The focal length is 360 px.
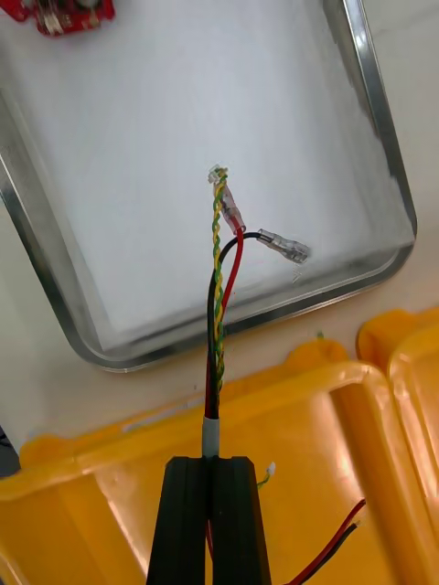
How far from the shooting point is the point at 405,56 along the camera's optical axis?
0.819ft

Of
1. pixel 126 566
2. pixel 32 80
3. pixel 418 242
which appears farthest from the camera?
pixel 126 566

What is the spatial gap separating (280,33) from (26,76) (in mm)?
177

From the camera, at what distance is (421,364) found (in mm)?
293

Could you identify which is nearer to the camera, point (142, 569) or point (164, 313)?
point (164, 313)

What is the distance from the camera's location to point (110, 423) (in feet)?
1.012

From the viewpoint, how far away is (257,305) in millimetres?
267

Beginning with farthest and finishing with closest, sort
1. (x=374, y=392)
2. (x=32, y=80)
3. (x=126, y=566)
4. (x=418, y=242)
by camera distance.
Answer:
(x=126, y=566), (x=418, y=242), (x=32, y=80), (x=374, y=392)

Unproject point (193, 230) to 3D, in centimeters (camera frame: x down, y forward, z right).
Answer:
(-4.6, 27.0, -1.4)

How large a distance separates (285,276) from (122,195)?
0.447 ft

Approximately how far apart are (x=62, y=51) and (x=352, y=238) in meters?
0.244

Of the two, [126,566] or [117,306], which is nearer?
[117,306]

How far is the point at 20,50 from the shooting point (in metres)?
0.245

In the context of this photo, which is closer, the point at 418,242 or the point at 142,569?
the point at 418,242

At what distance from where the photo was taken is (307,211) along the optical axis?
267mm

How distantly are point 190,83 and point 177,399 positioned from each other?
0.242 metres

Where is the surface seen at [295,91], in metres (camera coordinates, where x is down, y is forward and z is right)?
(-0.140, 0.250, 0.059)

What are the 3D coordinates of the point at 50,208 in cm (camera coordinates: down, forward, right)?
(-6.2, 26.6, -11.9)

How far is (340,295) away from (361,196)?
78 millimetres

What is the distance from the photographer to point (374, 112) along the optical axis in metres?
0.229

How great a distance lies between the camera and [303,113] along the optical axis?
25.3 centimetres

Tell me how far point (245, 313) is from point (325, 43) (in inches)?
7.63

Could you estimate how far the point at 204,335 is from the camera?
26.6cm
